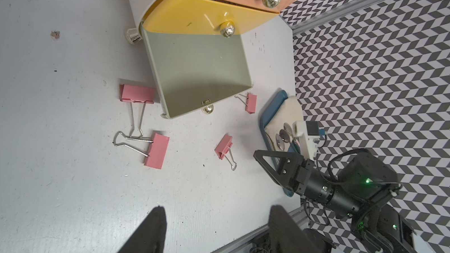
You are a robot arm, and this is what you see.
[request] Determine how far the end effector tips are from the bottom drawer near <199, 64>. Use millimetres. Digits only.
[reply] 298
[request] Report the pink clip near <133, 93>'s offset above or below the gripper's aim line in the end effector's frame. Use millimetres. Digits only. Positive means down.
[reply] 36
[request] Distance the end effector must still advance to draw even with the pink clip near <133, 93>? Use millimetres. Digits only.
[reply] 215
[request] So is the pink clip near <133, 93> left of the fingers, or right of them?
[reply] left
